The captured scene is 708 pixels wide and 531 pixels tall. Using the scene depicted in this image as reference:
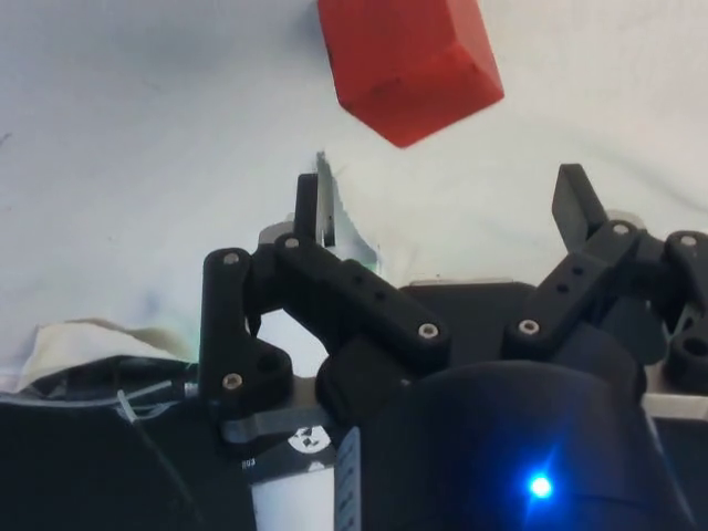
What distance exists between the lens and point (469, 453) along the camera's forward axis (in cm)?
11.0

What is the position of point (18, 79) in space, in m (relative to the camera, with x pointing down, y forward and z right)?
(-0.081, 0.277, -0.138)

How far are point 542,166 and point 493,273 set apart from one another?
229mm

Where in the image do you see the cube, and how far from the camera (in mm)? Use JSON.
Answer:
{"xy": [409, 62], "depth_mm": 237}

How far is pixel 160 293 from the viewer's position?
20.90 inches

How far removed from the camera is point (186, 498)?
2.858 feet

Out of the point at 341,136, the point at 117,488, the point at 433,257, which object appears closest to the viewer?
the point at 341,136

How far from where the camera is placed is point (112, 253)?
0.456m

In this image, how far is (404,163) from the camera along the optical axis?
0.411m

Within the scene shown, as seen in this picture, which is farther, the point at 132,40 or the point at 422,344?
the point at 132,40

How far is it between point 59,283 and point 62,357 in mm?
161

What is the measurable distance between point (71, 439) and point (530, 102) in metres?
0.719

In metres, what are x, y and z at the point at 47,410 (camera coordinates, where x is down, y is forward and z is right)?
(0.166, 0.843, -0.384)

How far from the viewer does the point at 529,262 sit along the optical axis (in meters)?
0.658

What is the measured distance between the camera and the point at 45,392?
695mm

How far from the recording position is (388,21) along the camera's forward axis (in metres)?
0.245

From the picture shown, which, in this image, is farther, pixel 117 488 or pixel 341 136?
pixel 117 488

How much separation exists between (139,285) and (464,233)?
0.847ft
